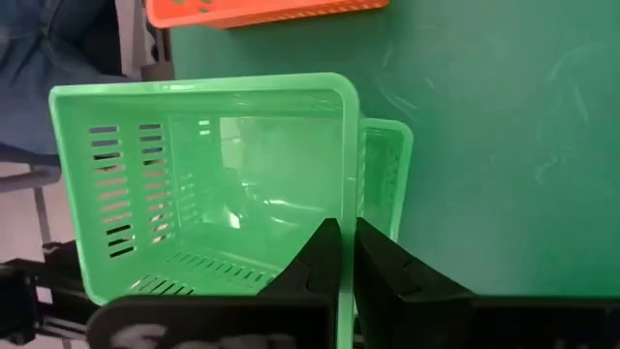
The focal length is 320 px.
Question: Now determine: the point at (196, 165) or the point at (155, 107), which is farther from the camera?
Answer: point at (196, 165)

Question: Now determine: the point at (46, 76) or the point at (216, 235), which is farther from the camera?
Answer: point at (46, 76)

Question: Now determine: the point at (108, 131) or the point at (478, 100), which is farther from the camera?
Answer: point at (478, 100)

Question: please estimate depth for the point at (320, 142)
In centimetres, please.
Answer: 17.5

